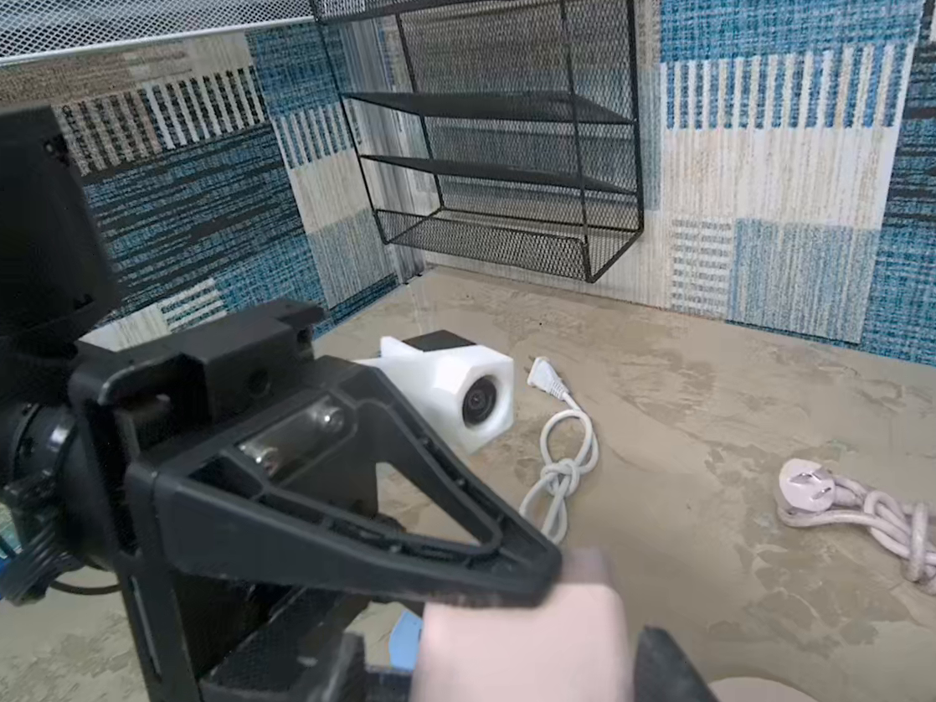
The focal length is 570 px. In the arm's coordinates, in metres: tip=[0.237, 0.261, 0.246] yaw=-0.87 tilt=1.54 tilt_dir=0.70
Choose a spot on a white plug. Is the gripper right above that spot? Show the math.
White plug: pixel (808, 486)
Where the gripper would land: (499, 692)
Error right in the image ≈ 0.185 m
Error up in the image ≈ 0.234 m
Image right, in the arm's axes = (cos(yaw), sin(yaw)) = (cos(-0.87), sin(-0.87)) = (0.645, -0.764)
Image up, in the arm's axes = (-sin(yaw), cos(yaw)) = (0.764, 0.645)
Move = error right * image right + error up * image up = 0.185 * (0.645, -0.764) + 0.234 * (0.764, 0.645) = (0.298, 0.010) m
Goal = tip + move = (0.237, 0.261) + (0.298, 0.010) = (0.535, 0.271) m
Distance to move = sqrt(0.298^2 + 0.010^2) = 0.298 m
Lined up (within 0.02 m)? 0.298 >= 0.02, so no
